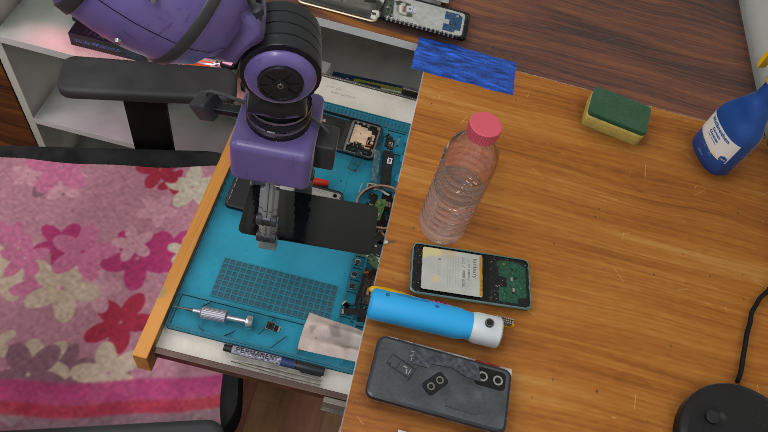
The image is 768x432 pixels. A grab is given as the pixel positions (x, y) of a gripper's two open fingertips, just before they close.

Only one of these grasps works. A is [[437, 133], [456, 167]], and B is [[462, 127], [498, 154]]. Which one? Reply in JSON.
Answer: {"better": "B", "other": "misses"}

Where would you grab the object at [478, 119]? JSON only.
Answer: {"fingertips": [[454, 132], [502, 152]]}

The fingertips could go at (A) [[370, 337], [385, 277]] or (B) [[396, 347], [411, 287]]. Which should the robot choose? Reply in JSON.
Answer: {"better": "B", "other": "off_balance"}

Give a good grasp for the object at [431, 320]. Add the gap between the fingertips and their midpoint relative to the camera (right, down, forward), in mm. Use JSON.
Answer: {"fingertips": [[418, 291], [448, 356]], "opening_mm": 89, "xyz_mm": [59, 130, 775]}

